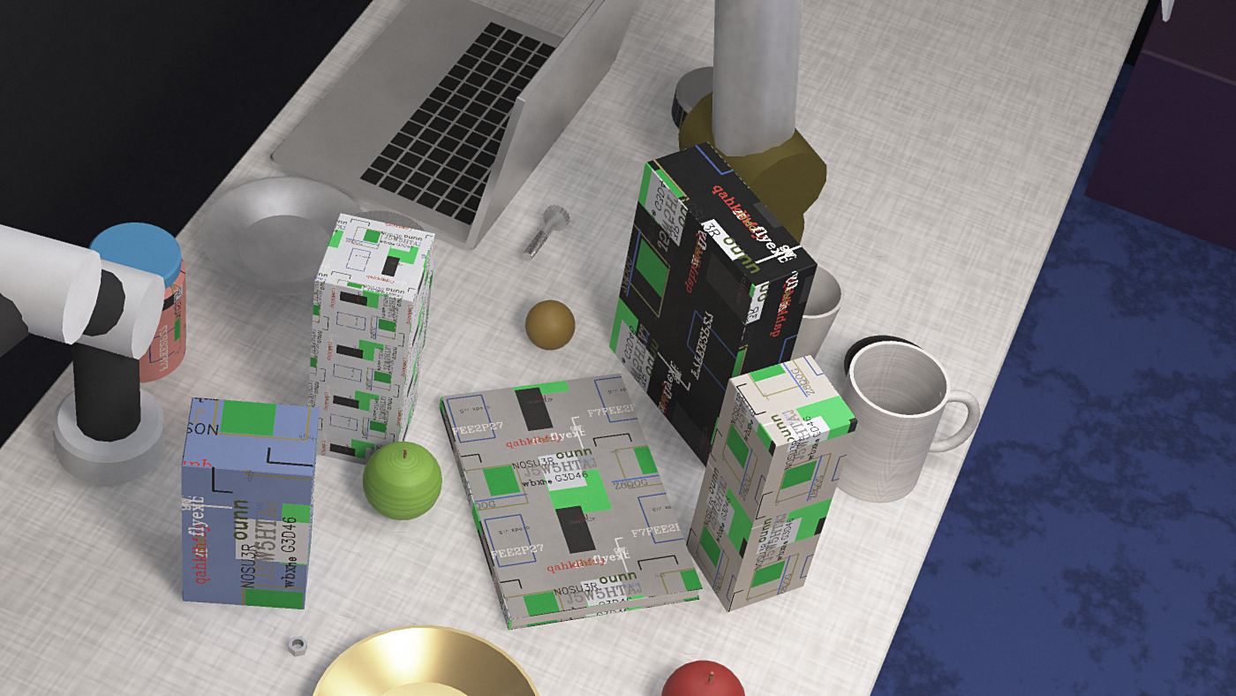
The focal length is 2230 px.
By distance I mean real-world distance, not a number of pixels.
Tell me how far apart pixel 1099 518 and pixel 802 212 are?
1311 mm

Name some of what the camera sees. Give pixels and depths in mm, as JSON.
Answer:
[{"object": "plate", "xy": [274, 232], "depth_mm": 1949}, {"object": "bolt", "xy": [553, 223], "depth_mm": 1987}]

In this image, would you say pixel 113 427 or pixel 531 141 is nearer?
pixel 113 427

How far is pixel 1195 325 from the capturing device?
3411 millimetres

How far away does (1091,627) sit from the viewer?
2984 millimetres

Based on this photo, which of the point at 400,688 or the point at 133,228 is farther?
the point at 133,228

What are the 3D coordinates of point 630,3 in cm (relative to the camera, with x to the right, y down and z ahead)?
(1.2, -32.0, 206.9)

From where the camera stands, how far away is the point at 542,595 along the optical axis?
1.709m

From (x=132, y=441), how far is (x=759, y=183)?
567 mm

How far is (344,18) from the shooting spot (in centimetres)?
289.5

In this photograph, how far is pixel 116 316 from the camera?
1607 millimetres

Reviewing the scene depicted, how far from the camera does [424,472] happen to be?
1727 mm

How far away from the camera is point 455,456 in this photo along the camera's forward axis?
5.929 ft

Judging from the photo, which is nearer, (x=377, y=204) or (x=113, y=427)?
(x=113, y=427)

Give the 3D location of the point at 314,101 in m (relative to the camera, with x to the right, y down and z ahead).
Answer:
(-0.283, -0.230, 2.078)

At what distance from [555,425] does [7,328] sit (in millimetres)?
516

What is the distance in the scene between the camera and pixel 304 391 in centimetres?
183.5

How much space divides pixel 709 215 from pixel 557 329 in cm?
21.0
